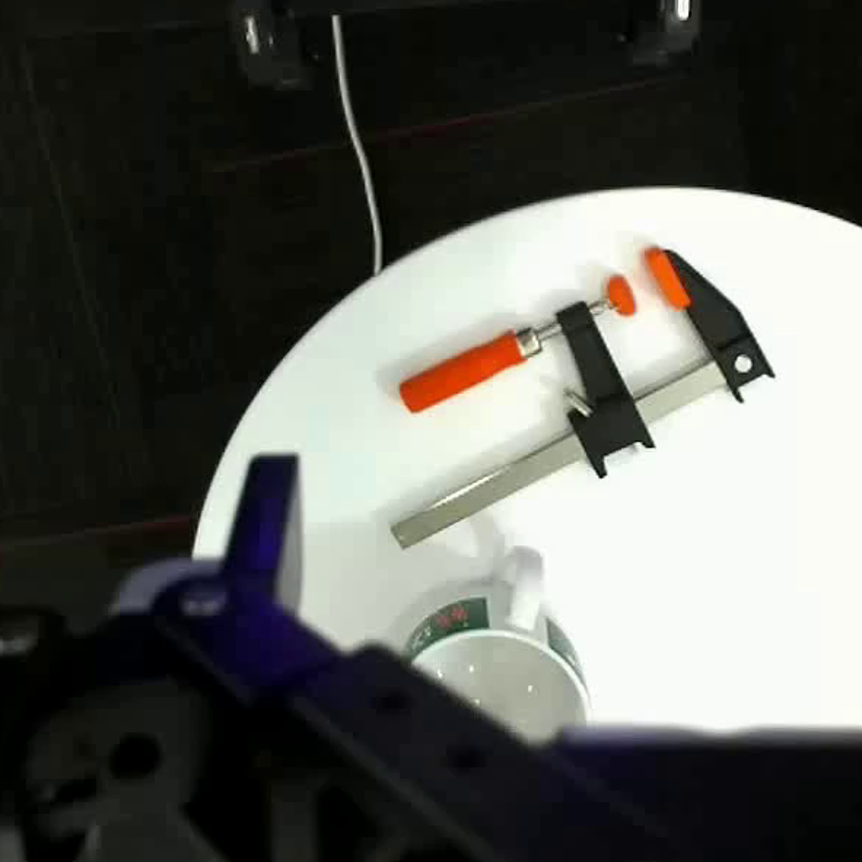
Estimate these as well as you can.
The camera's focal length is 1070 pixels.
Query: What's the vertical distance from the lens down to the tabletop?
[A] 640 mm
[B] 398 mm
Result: A
